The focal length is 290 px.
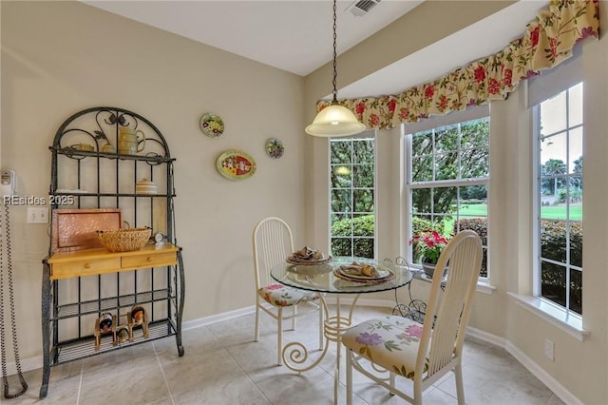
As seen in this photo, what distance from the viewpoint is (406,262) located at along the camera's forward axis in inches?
120

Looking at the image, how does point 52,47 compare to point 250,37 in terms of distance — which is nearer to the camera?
point 52,47

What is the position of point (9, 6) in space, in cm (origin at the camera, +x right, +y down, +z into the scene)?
(-200, -133, 194)

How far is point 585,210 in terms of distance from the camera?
161 cm

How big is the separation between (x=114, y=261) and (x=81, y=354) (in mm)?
660

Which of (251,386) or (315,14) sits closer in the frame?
(251,386)

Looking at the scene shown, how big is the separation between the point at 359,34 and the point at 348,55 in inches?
10.5

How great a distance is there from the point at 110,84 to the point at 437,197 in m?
3.08

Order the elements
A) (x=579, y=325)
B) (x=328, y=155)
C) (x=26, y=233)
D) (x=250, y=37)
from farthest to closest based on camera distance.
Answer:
(x=328, y=155), (x=250, y=37), (x=26, y=233), (x=579, y=325)

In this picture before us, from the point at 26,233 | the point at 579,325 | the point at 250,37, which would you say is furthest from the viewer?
the point at 250,37

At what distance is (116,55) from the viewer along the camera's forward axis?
7.57ft

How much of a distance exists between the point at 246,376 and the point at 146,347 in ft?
3.10

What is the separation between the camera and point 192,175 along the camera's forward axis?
2.65 m

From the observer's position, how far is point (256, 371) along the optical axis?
1990mm

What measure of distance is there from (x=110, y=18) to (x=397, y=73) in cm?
243

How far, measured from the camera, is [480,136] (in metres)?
2.57

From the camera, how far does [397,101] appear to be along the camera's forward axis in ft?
9.88

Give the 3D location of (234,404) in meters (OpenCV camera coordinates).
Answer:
(-0.41, 1.18, 1.68)

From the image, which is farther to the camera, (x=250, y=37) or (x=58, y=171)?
(x=250, y=37)

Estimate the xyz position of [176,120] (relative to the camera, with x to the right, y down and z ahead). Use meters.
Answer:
(-1.15, -0.74, 2.57)

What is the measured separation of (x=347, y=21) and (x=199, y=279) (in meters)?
2.63

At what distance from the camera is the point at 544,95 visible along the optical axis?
1993 mm

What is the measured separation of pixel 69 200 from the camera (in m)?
2.11
